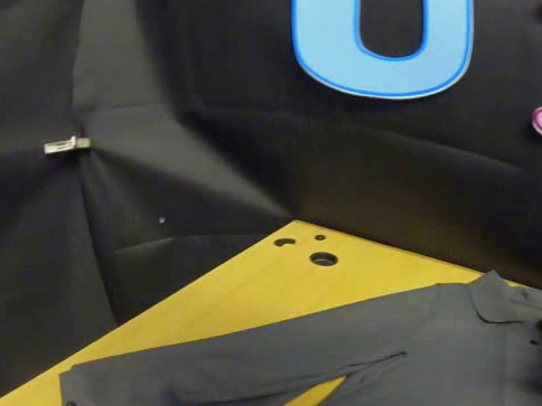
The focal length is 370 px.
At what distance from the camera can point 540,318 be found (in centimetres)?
43.7

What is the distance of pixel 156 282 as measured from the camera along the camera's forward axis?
2.687 ft

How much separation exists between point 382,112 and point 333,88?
0.094 metres

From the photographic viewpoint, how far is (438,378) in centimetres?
34.3

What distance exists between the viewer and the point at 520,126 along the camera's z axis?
438 mm

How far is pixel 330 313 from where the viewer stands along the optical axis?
18.94 inches

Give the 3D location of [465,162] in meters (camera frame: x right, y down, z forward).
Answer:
(0.310, -0.086, 0.520)

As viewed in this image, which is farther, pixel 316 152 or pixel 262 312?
pixel 316 152

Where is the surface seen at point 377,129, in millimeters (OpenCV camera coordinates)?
(177, -147, 579)

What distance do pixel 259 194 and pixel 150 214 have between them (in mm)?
256

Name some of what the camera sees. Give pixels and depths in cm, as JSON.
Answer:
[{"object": "yellow wooden table", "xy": [249, 301], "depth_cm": 53.0}, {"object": "grey collared shirt", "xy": [472, 389], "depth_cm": 31.7}]

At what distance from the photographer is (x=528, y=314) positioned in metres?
0.448

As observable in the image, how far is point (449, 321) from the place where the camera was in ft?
1.483

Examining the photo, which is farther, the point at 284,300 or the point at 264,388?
the point at 284,300

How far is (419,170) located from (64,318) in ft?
2.700

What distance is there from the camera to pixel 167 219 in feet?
2.658

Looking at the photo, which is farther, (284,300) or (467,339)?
(284,300)

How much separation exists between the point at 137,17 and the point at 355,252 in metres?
0.753
